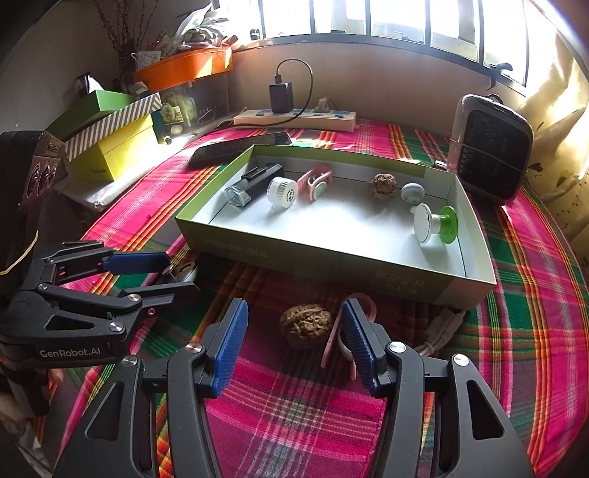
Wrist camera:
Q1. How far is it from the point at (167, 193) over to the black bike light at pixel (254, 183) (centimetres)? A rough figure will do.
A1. 14 cm

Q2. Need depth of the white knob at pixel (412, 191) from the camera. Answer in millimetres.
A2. 196 mm

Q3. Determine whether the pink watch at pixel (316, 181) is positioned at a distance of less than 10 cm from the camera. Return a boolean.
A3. false

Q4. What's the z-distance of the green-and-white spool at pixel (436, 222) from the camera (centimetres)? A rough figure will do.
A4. 15 cm

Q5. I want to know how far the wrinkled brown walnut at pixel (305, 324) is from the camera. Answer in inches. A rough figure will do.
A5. 5 in

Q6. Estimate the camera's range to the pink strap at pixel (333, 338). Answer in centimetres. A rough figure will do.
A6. 12 cm

